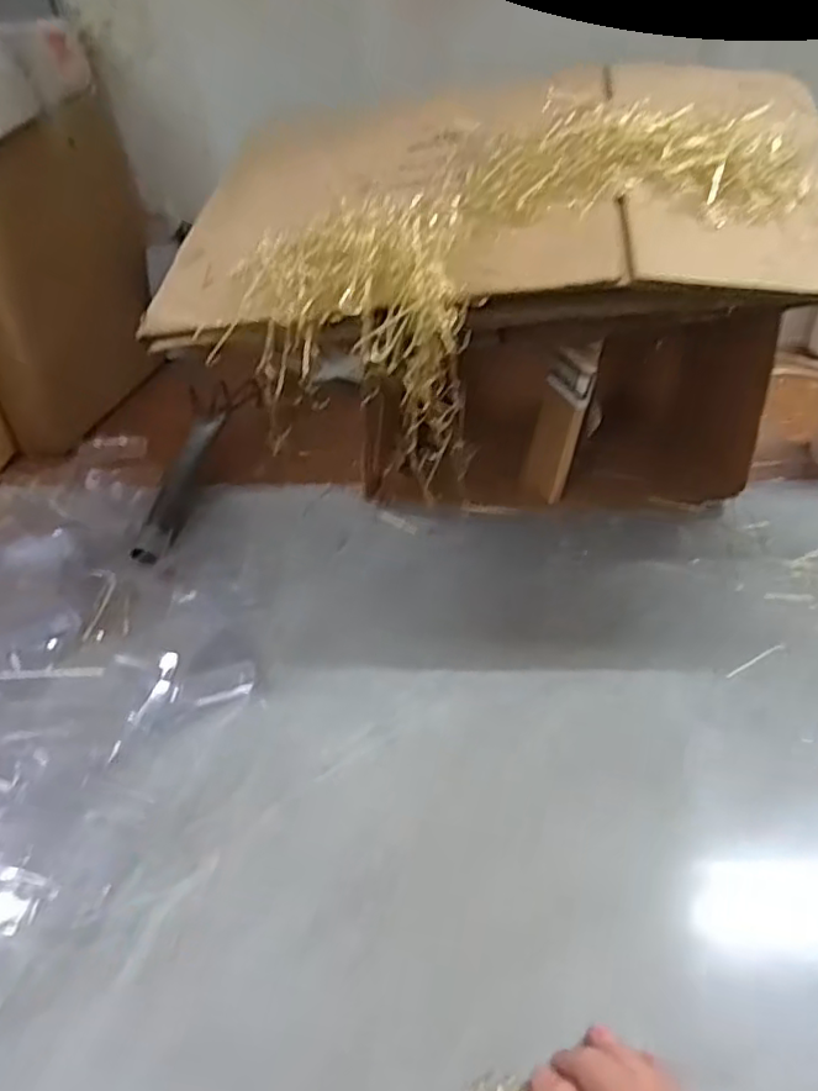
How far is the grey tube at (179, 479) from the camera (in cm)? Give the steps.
Endpoints: (214, 415), (145, 564)
Physical span ≈ 16.0 cm
Span in pixels = √((214 − 145)² + (564 − 415)²) = 164 px
Focal length ≈ 720 px
Depth = focal length × physical span / span in pixels = 720 × 16.0 / 164 = 70.2 cm
